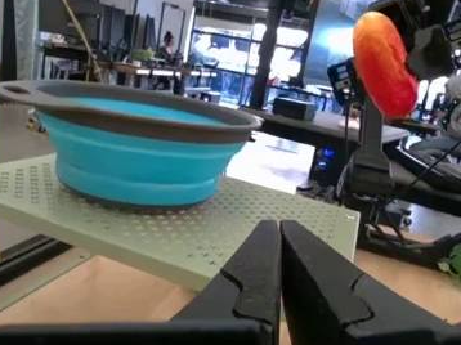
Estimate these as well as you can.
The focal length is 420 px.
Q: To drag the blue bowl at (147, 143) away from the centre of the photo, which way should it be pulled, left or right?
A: left
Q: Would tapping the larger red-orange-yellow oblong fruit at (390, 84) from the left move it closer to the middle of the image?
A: no
